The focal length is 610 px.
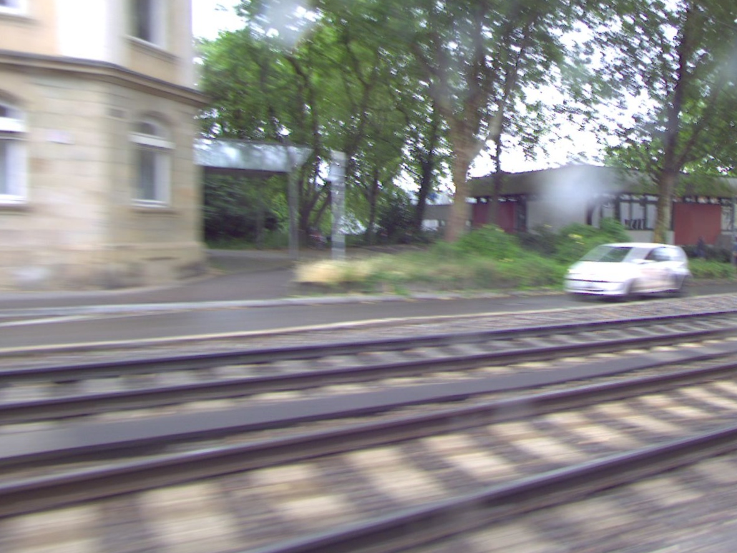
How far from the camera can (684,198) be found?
1433 inches

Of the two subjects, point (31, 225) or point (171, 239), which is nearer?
point (31, 225)

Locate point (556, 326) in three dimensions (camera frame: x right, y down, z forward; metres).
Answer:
(3.14, 0.80, 9.95)

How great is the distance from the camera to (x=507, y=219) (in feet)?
129

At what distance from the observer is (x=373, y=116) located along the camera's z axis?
4631cm

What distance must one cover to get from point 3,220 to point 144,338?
6.58 m

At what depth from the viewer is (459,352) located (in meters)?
8.60

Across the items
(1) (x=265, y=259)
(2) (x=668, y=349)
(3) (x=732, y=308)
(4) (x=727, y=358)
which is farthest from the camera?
(1) (x=265, y=259)

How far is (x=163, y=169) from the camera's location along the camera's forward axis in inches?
648

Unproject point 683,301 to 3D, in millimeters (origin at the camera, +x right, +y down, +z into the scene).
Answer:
(7348, 574, 13513)

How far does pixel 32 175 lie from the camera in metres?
14.0

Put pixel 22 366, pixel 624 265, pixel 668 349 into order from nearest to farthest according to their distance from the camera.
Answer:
pixel 22 366, pixel 668 349, pixel 624 265

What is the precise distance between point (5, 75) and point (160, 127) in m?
3.46

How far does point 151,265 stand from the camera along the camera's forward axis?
15951 mm

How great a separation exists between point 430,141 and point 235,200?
480 inches

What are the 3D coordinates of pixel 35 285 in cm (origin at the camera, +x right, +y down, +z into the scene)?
(-690, 15, 1412)

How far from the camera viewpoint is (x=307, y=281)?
1479cm

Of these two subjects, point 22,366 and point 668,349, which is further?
point 668,349

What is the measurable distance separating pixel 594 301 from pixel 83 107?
41.4ft

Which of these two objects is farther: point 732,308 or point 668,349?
point 732,308

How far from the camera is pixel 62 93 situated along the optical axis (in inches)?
552

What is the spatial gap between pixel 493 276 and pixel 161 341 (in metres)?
11.1

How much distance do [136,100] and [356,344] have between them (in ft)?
32.8
